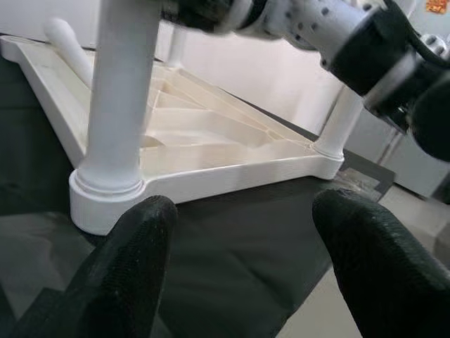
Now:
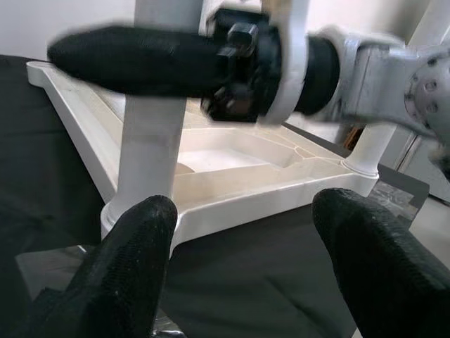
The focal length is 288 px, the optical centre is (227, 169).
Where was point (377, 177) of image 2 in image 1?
[342, 159]
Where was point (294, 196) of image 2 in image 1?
[261, 174]
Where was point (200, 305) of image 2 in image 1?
hidden
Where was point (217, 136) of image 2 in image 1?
[191, 115]
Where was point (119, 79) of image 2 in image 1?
moved
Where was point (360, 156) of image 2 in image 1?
[327, 140]
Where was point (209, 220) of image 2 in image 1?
[176, 190]
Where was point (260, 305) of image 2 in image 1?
[220, 268]
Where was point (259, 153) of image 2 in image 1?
[232, 134]
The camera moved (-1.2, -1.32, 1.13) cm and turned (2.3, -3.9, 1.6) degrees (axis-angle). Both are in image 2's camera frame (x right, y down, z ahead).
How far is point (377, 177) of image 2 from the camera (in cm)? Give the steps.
Match in image 1: (342, 159)
Lens distortion: small
With the camera's turn undone = (342, 159) rotated by (-2.3, 3.9, -1.6) degrees = (365, 167)
Parallax in x = 365 - 377 = -12 px
Pixels from centre = 365 - 227 = 138 px
Depth = (focal length × move right - pixels from centre × move ahead) / parallax = (288 × (-1.2) - 138 × 1.13) / (-12) = (-345.6 - 155.94) / (-12) = -501.54 / (-12) = 41.8 cm
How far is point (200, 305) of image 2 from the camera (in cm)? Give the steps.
Match in image 1: hidden, so can't triangulate
Estimated depth ≈ 19.8 cm
